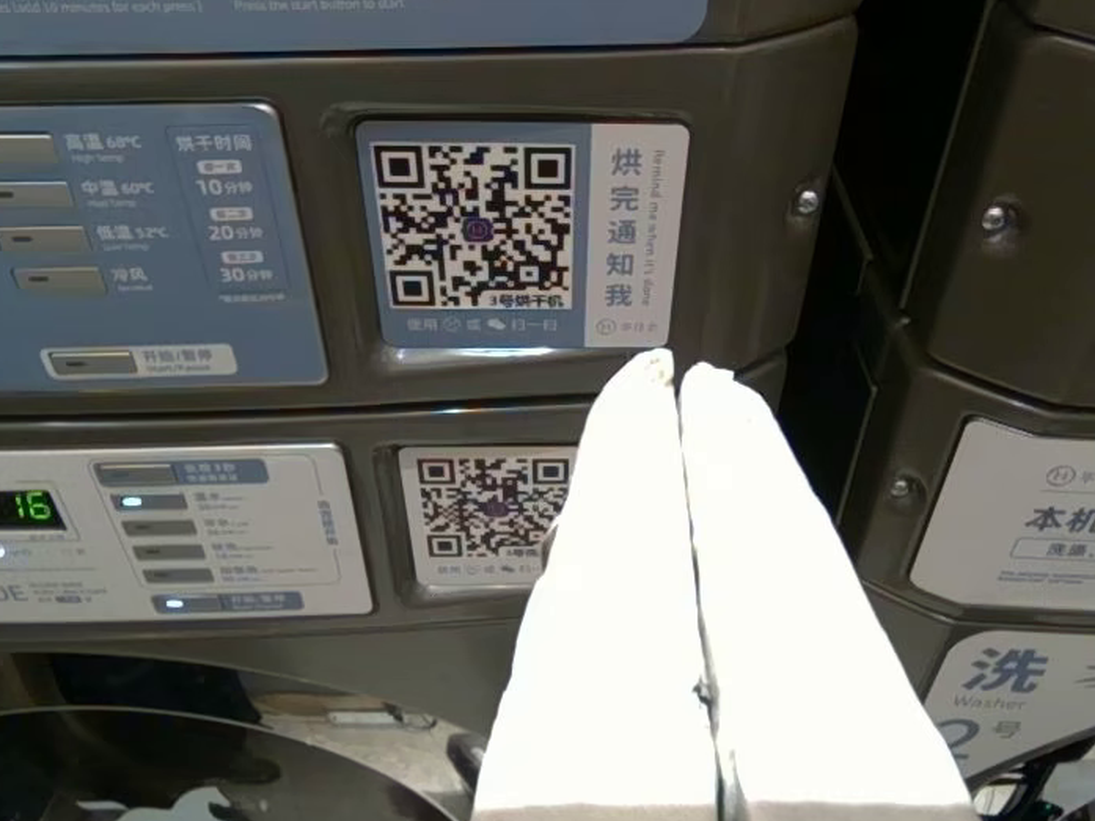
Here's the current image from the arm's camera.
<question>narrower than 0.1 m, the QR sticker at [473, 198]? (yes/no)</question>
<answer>Yes</answer>
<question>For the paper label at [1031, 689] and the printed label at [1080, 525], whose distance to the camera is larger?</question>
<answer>paper label</answer>
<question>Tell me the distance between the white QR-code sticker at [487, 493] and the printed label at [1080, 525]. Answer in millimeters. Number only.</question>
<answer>249</answer>
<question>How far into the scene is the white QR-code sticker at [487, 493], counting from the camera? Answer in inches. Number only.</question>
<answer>16.5</answer>
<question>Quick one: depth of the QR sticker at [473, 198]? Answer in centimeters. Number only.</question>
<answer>32.1</answer>
